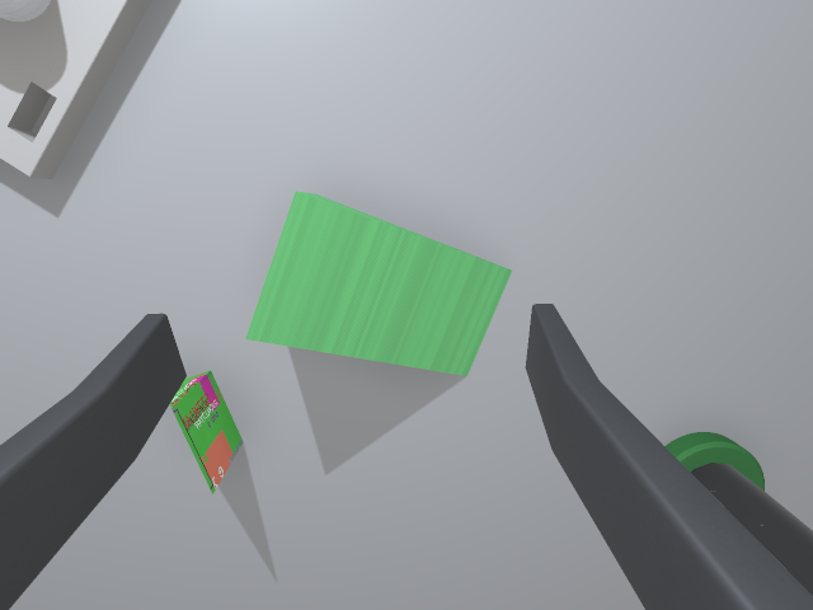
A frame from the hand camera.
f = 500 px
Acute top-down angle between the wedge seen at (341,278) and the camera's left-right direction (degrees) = 21
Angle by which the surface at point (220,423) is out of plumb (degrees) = 0
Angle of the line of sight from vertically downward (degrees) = 12
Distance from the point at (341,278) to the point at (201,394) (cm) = 13.7
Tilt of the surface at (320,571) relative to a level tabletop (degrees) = 0
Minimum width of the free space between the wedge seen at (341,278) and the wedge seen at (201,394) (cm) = 6.9
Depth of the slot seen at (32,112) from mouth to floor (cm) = 2.2
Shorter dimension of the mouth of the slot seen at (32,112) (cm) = 1.7
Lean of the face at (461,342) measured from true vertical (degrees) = 61
